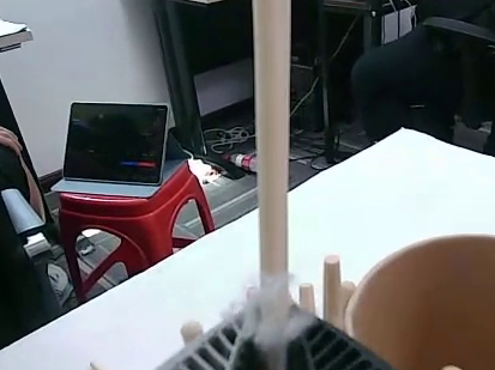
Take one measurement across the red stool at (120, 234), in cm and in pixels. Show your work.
Real size ~ 38.5 cm
Edges: (64, 250), (208, 209)
Size in the image = sqrt((208 - 64)**2 + (250 - 209)**2) = 150 px
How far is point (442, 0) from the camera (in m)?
2.12
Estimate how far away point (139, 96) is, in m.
2.44
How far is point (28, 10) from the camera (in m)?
2.05
